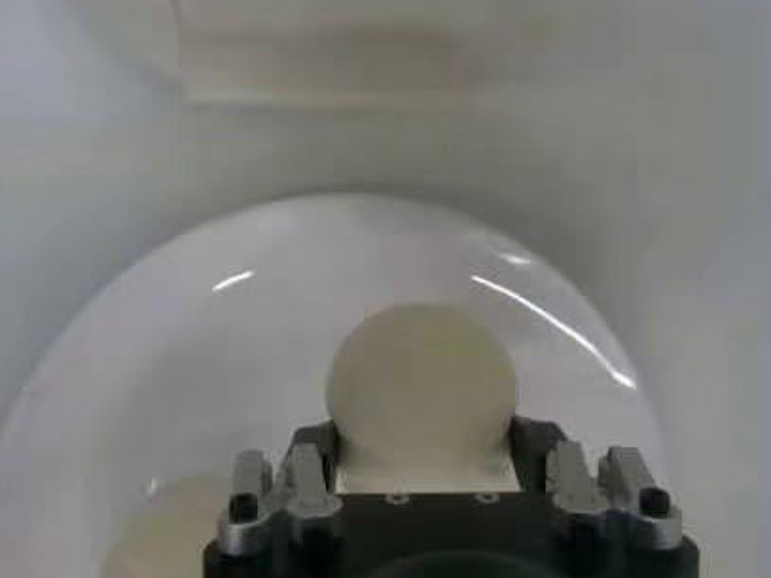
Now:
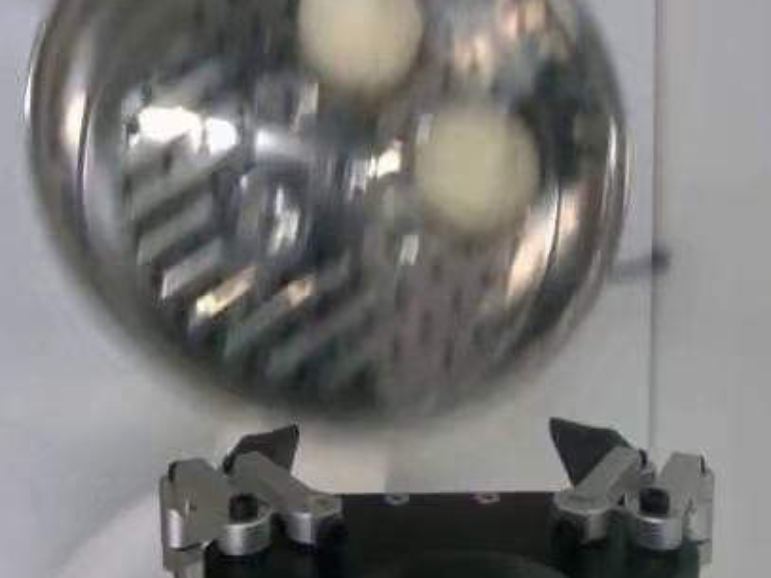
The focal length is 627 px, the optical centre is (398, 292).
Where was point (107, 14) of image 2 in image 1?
out of view
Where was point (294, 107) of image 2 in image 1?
out of view
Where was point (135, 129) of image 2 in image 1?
out of view
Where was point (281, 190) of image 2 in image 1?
out of view
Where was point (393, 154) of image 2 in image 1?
out of view
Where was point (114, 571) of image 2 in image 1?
[105, 408]
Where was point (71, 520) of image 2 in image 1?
[23, 354]
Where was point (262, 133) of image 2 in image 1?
out of view
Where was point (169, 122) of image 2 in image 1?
out of view
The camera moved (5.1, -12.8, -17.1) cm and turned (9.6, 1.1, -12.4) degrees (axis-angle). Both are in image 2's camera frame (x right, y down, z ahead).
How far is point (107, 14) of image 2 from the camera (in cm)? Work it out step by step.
Match in image 1: out of view, so can't triangulate
Estimated depth: about 32.7 cm
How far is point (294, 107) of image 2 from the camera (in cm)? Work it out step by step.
Match in image 1: out of view, so can't triangulate
Estimated depth: about 37.4 cm
